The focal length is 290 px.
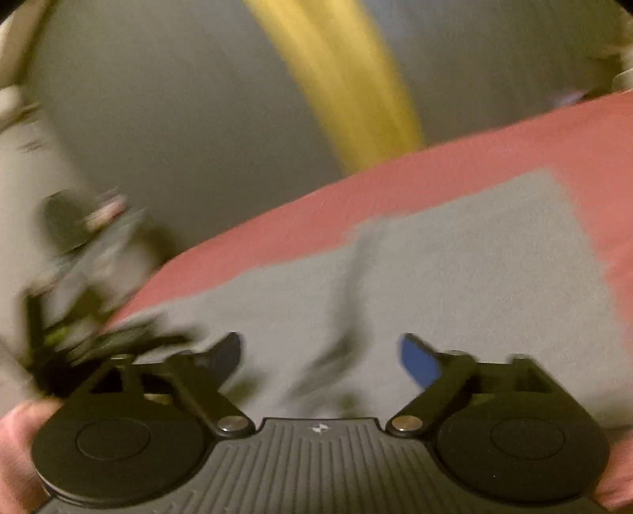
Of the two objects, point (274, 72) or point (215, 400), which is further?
point (274, 72)

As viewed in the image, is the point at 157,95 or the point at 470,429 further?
the point at 157,95

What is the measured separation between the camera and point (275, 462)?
0.154 ft

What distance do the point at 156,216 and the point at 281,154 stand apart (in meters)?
0.832

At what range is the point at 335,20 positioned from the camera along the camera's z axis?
0.815 meters

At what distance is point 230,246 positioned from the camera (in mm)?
627

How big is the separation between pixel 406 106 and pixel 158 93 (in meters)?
1.124

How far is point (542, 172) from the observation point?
28.2cm

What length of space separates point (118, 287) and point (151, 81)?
1.046m

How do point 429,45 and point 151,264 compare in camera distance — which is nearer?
point 429,45

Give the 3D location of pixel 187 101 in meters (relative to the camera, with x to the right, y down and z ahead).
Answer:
(-0.615, -0.782, 1.070)

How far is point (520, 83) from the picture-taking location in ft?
2.607

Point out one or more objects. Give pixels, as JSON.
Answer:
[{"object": "pants", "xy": [455, 277]}]

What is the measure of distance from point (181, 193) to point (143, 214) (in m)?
0.339

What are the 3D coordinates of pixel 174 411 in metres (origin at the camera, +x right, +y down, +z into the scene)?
(-0.035, 0.032, 0.058)

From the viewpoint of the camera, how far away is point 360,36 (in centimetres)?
84.7

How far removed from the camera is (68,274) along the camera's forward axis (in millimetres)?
1076

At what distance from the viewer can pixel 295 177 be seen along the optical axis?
4.171 feet
